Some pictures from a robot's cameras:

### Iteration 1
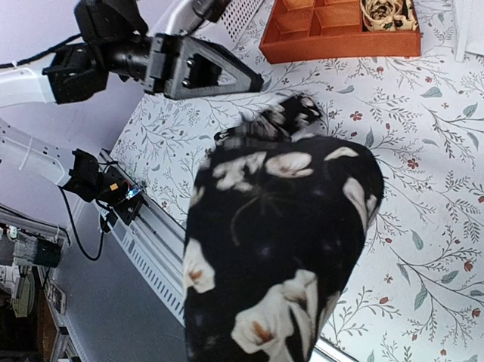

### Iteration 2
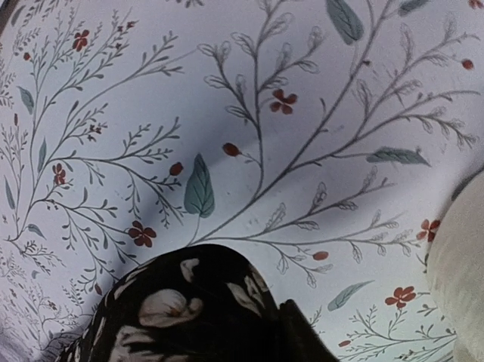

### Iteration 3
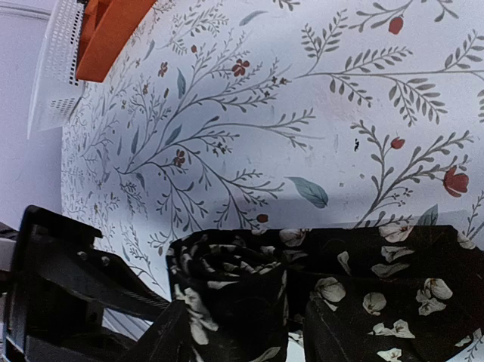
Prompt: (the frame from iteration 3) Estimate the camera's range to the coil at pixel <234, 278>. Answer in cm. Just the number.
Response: 9.9

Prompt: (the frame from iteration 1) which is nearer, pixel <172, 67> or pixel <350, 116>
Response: pixel <172, 67>

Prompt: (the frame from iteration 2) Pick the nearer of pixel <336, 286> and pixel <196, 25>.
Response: pixel <196, 25>

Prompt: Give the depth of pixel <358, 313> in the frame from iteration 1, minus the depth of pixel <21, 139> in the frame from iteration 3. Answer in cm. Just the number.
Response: -28.8

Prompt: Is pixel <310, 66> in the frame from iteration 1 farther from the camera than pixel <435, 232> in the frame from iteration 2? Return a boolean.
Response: true

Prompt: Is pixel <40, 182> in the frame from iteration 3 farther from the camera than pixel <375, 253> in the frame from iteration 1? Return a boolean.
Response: true

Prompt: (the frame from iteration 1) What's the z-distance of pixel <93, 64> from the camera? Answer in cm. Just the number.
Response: 25.6

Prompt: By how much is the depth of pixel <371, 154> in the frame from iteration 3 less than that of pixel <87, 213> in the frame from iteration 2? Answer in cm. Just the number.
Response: 3.9

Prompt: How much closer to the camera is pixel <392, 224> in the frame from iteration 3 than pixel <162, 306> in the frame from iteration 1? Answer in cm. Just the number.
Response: 28.7

